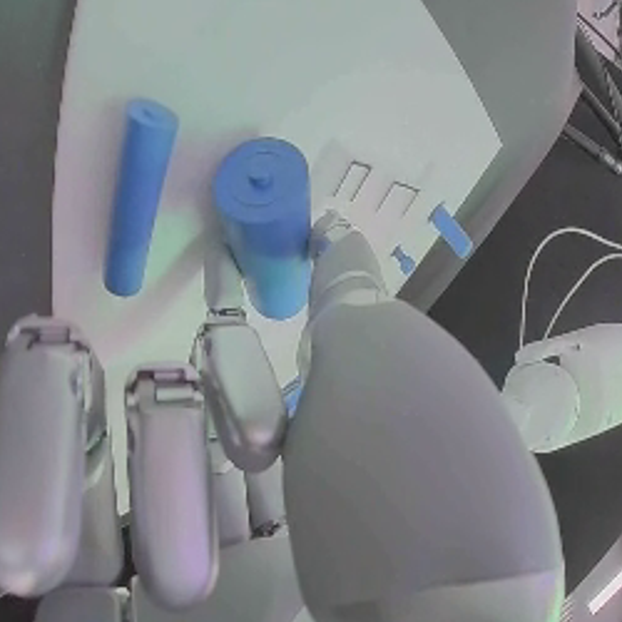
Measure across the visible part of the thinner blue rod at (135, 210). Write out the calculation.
Physical size ≈ 4.9 cm
Edge pixels: (120, 294), (155, 103)
Apparent size = sqrt((155 - 120)^2 + (294 - 103)^2) = 194 px
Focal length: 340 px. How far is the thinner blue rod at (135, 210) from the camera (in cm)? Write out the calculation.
Distance = focal length * physical size / apparent size = 340 * 4.9 / 194 = 8.6 cm
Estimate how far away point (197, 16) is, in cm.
7.2
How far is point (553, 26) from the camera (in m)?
0.206
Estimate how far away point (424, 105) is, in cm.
17.1
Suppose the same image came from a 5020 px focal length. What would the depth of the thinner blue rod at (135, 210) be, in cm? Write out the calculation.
Distance = focal length * physical size / apparent size = 5020 * 4.9 / 194 = 126.8 cm
